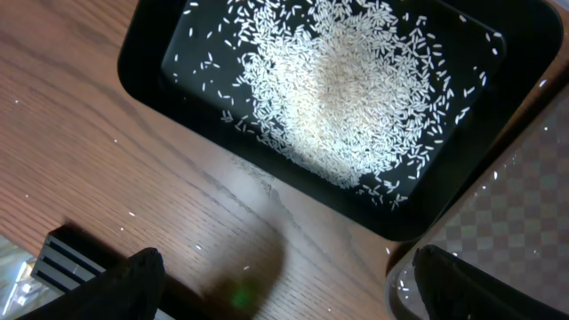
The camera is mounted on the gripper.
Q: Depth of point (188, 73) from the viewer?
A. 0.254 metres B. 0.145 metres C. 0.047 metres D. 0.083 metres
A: A
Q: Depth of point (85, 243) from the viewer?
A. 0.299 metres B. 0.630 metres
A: A
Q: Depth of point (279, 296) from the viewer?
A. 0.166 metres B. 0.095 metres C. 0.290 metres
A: C
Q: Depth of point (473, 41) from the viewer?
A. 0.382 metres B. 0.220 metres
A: B
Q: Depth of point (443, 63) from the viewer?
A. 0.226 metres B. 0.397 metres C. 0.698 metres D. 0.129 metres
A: A
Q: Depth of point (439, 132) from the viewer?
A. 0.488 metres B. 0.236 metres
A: B
